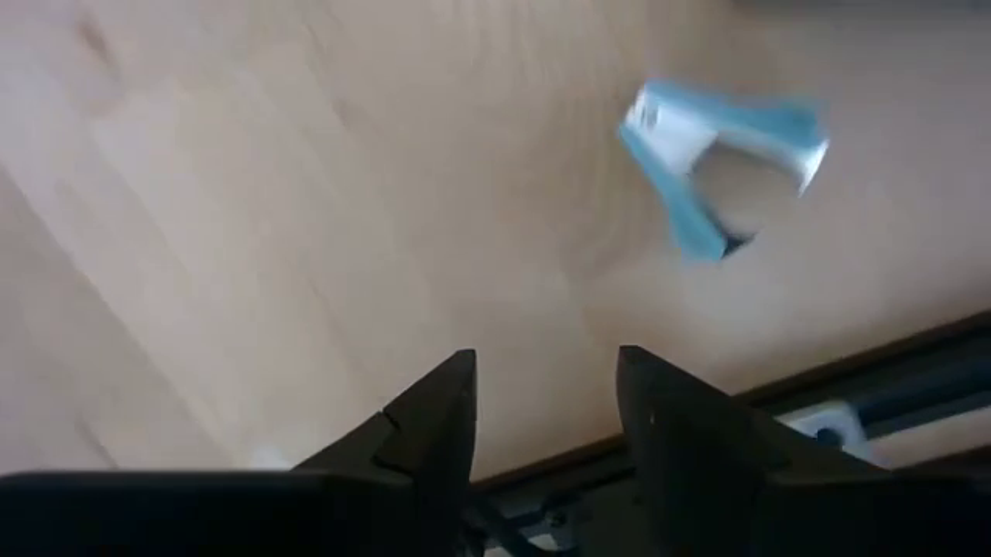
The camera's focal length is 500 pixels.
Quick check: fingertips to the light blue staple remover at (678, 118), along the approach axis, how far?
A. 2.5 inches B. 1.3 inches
A.
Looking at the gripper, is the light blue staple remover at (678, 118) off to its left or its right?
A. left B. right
B.
